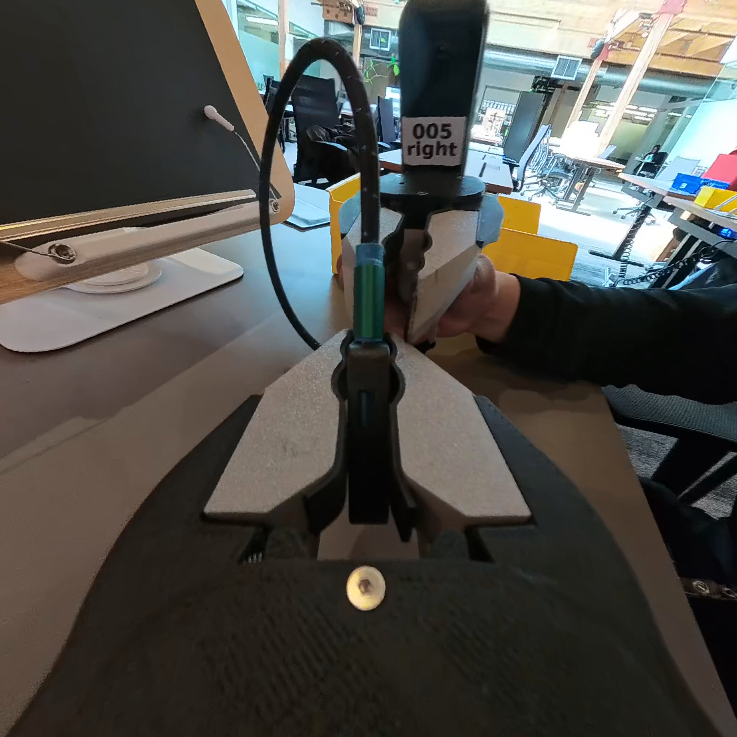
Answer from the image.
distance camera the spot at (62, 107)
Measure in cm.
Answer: about 20.1 cm
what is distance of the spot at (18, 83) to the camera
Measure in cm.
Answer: about 18.5 cm
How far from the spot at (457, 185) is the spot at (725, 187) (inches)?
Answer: about 140.0 in
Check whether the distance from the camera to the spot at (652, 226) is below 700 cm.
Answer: yes
